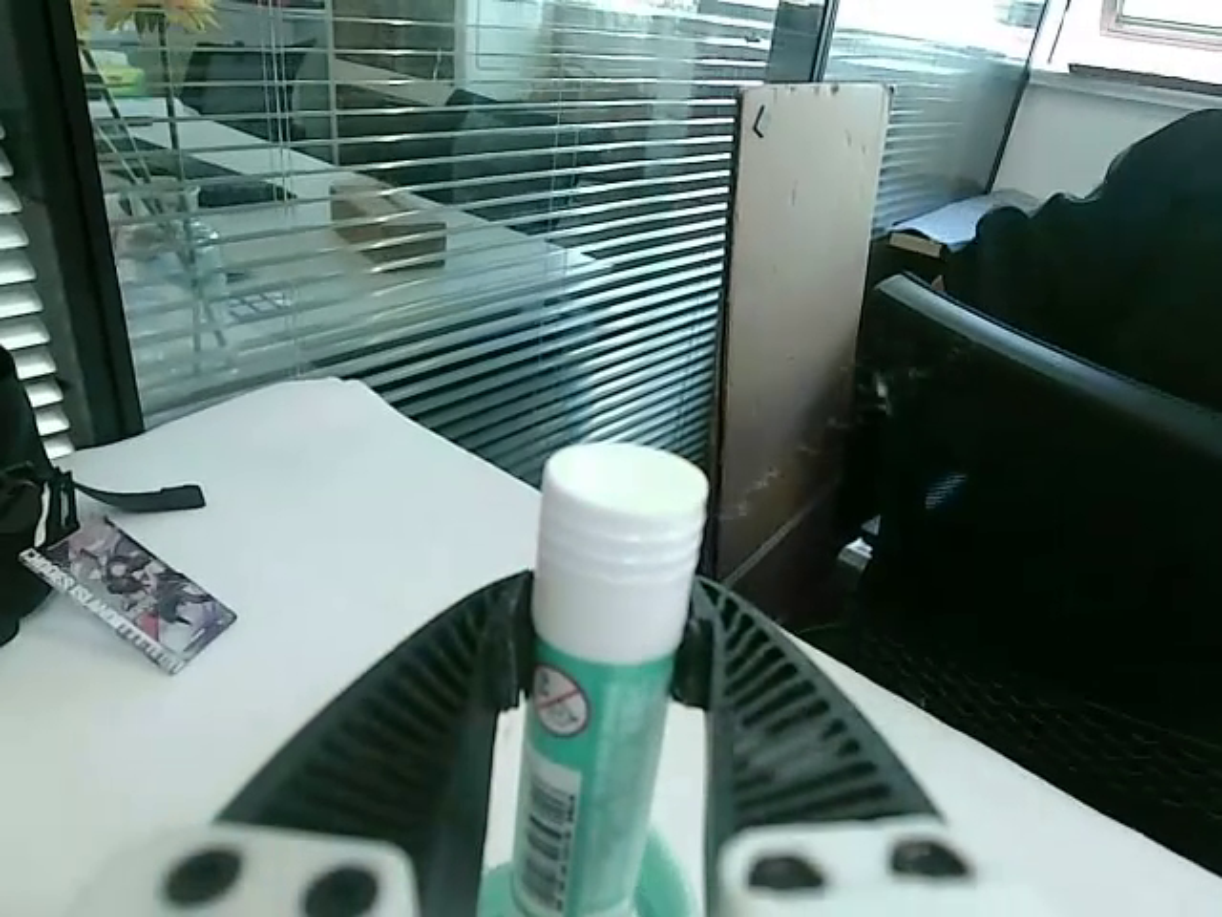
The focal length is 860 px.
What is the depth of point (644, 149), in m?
0.949
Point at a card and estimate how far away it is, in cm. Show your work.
Pixel: (155, 606)
Edge pixels: (64, 539), (204, 645)
Size in pixels = √((204 - 64)² + (645 - 539)²) = 176 px
Physical size ≈ 9.1 cm
Depth = focal length · physical size / size in pixels = 860 · 9.1 / 176 = 44.5 cm
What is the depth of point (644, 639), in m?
0.123
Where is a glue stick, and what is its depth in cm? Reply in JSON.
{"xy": [621, 524], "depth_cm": 11.6}
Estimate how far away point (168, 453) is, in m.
0.601
